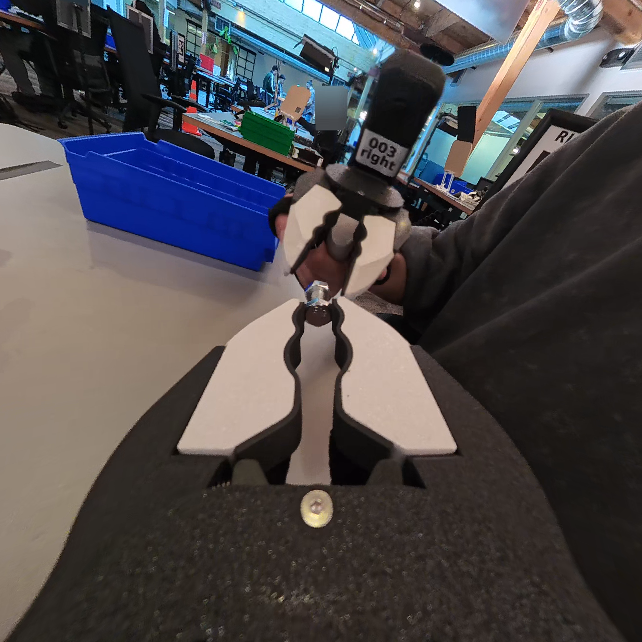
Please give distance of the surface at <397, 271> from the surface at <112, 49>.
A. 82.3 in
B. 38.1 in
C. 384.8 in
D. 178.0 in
D
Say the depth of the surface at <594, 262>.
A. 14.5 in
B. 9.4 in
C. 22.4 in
B
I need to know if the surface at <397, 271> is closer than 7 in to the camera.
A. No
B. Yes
A
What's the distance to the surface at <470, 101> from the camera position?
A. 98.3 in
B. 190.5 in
B
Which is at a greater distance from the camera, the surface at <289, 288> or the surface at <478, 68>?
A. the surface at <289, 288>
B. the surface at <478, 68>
B
